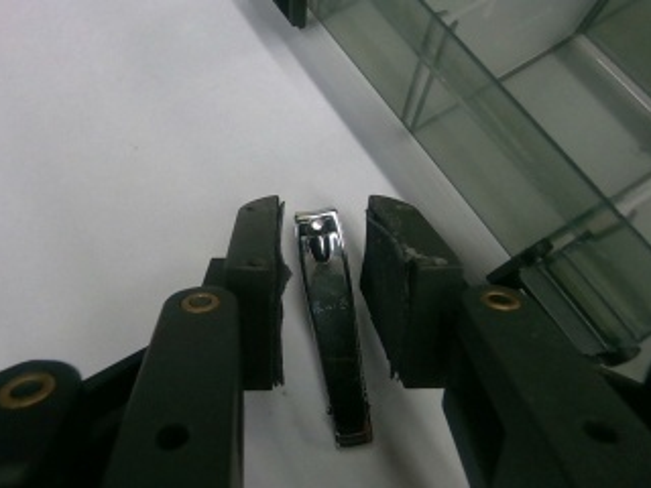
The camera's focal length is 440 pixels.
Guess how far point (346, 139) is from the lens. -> 13.0 centimeters
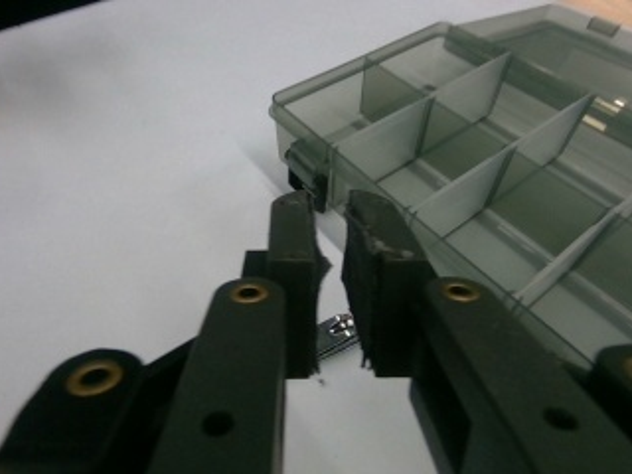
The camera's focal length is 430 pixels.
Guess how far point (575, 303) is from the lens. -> 19.2 centimeters
